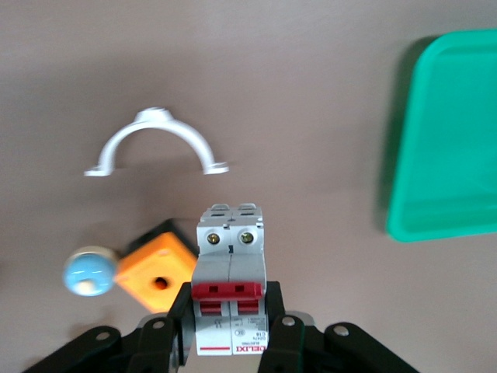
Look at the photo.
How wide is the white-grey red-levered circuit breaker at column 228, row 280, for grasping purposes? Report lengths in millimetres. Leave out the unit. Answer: 35
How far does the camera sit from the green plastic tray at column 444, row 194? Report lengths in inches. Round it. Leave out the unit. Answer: 17
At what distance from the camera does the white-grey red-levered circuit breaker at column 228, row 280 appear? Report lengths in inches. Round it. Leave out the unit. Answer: 5
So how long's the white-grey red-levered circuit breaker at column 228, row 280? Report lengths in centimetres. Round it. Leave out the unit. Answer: 8
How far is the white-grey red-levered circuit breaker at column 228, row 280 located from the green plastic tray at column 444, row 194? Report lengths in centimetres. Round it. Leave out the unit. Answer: 41
